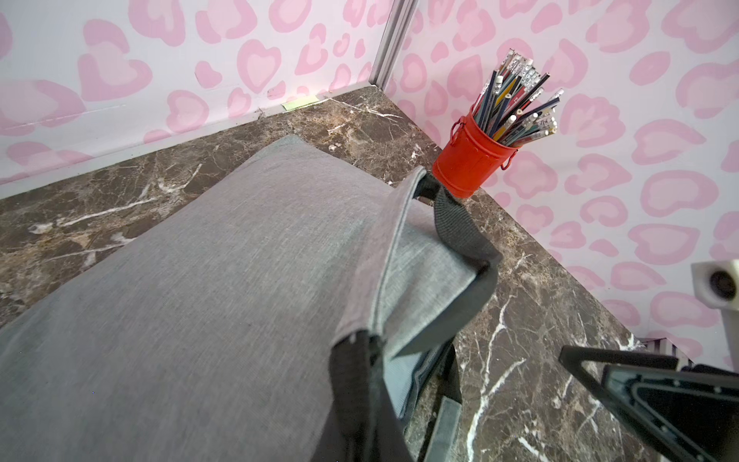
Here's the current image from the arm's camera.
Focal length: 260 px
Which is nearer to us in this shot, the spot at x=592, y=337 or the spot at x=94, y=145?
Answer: The spot at x=94, y=145
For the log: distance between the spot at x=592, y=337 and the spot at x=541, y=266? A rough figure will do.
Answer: 118 mm
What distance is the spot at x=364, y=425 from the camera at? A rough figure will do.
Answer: 66 mm
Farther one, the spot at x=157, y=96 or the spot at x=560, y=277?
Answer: The spot at x=560, y=277
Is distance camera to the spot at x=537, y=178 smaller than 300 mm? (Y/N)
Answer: N
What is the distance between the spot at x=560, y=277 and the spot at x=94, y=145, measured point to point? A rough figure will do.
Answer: 708 mm
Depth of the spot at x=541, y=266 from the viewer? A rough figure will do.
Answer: 449 mm
